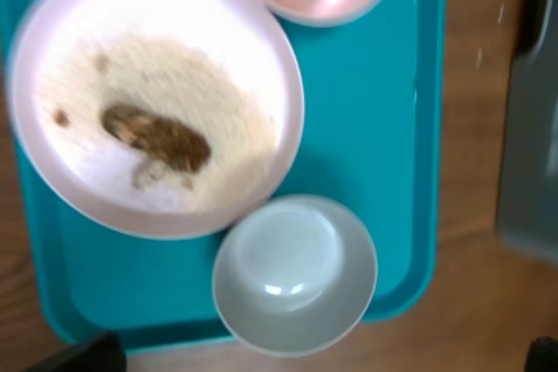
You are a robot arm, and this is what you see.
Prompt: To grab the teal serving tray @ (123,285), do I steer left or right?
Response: left

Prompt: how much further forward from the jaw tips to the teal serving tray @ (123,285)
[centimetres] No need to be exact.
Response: 19

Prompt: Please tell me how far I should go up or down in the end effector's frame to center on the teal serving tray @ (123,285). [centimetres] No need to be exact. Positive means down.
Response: 13

